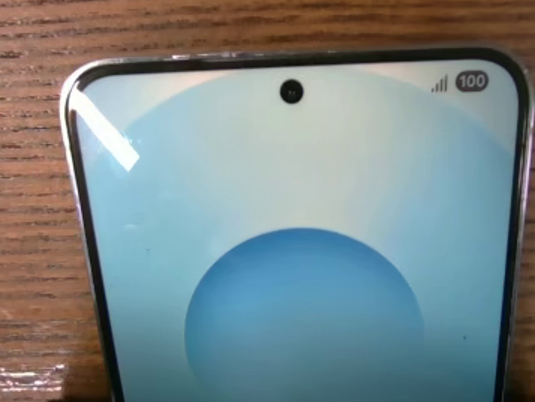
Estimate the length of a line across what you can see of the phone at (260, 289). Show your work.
Physical size ≈ 7.1 cm
Endpoints: (94, 293), (515, 284)
Size in the image = √((515 − 94)² + (293 − 284)²) = 421 px
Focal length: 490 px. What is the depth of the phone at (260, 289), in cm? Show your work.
Depth = focal length × physical size / size in the image = 490 × 7.1 / 421 = 8.3 cm
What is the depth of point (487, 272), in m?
0.081
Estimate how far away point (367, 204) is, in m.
0.077
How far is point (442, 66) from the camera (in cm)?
7.1
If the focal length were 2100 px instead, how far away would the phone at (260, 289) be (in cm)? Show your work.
Depth = focal length × physical size / size in the image = 2100 × 7.1 / 421 = 35.4 cm
